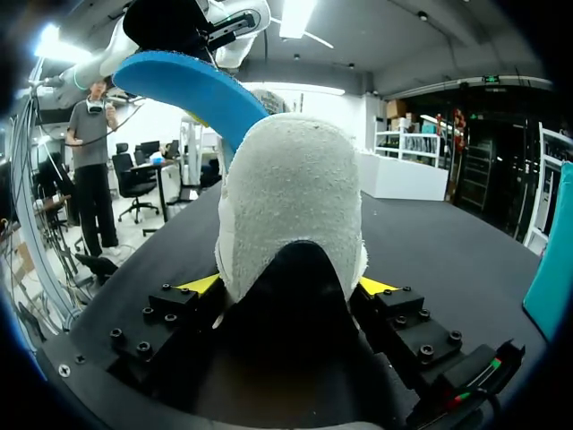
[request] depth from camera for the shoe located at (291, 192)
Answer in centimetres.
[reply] 7.5 cm
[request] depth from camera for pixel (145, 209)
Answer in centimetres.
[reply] 240.7 cm
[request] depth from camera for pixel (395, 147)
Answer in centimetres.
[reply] 381.7 cm
